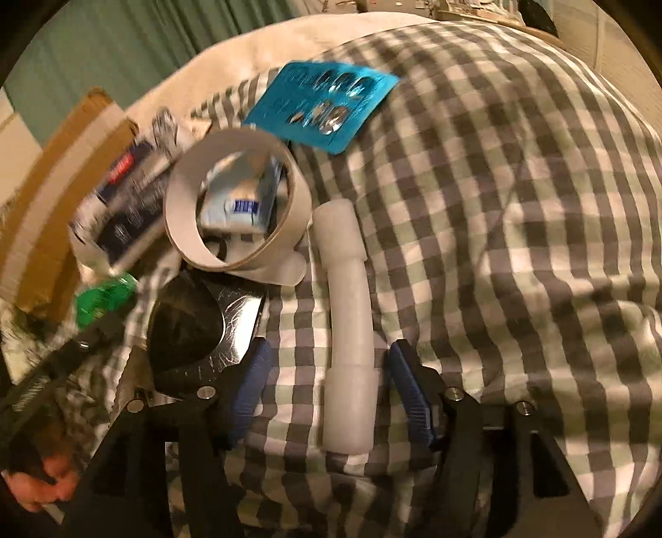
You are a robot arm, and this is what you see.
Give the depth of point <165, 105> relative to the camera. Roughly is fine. 25 centimeters
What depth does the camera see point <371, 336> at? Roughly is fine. 11 centimeters
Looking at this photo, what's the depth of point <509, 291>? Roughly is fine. 8 centimeters
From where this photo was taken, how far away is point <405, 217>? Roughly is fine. 12 centimeters
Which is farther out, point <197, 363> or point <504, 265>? point <197, 363>
